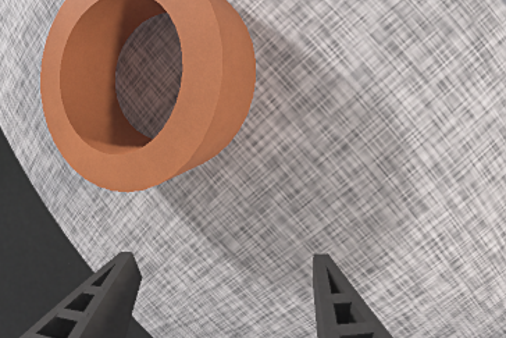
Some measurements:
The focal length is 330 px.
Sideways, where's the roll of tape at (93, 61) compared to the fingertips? 0.089 meters left.
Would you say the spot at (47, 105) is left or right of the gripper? Left.
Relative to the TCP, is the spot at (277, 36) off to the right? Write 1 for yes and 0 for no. 1
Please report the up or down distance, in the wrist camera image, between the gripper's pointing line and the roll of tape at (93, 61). 0.048 meters up.
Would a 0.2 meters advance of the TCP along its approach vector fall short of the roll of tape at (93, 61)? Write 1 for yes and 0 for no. 0
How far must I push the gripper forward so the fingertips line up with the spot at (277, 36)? 0.107 meters.
